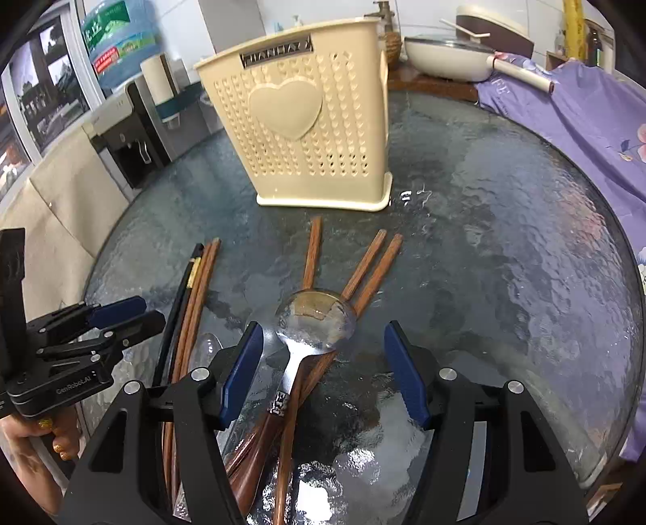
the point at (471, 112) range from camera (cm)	34
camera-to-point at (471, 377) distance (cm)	12
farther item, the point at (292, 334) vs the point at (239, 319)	point at (239, 319)
